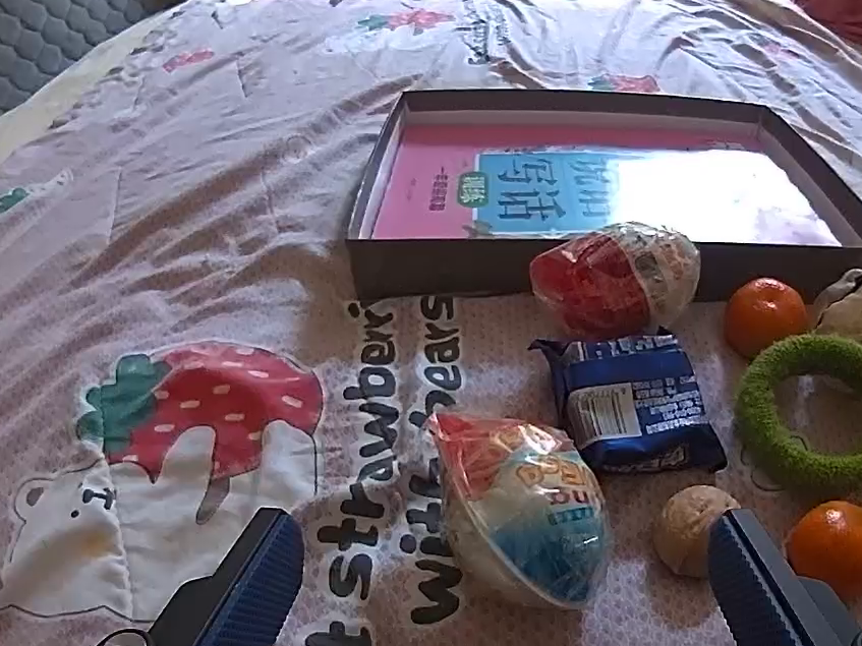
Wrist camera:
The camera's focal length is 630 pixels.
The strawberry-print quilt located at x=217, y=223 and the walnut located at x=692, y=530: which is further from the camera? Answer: strawberry-print quilt
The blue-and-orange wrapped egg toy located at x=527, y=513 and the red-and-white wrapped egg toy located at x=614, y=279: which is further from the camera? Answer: red-and-white wrapped egg toy
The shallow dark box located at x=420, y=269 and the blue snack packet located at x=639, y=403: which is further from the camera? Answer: shallow dark box
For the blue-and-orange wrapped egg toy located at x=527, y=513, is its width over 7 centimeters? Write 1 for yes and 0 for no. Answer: 0
